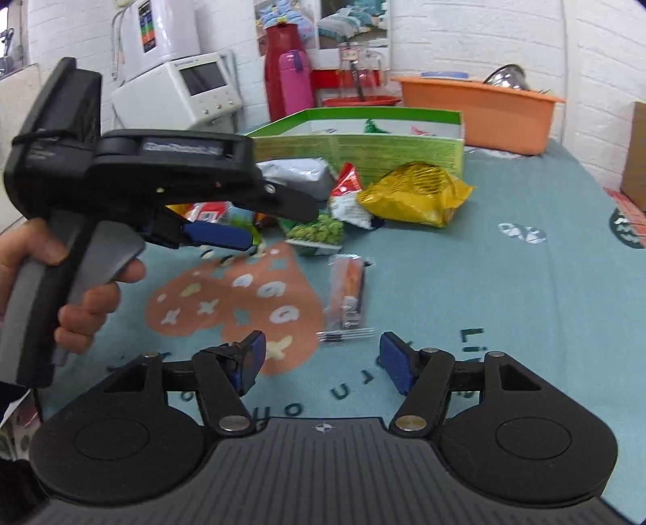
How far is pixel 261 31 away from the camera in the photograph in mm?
666

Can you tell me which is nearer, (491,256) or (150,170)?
(150,170)

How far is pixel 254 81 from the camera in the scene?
799 millimetres

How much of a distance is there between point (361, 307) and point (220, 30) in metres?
1.01

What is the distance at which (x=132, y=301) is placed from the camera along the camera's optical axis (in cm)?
22.5

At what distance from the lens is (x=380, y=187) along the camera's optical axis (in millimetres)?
252

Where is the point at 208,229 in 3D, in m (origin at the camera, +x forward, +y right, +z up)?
(0.218, -0.089, 0.025)

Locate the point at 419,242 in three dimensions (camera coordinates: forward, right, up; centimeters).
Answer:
(24.5, 8.0, 1.6)

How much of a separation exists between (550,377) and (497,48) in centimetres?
71.3

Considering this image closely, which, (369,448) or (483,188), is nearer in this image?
(369,448)

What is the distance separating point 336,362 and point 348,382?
0.01 m

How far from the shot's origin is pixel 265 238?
0.28 m

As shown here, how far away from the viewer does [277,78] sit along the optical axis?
2.076 feet

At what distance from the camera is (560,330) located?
5.82 inches

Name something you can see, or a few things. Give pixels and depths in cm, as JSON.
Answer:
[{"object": "green box", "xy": [363, 139], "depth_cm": 29.4}, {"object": "orange snack stick", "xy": [347, 293], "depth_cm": 19.1}, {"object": "counter", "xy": [505, 291], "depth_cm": 18.6}]

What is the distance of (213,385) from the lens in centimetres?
7.0

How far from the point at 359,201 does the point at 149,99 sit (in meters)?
0.85
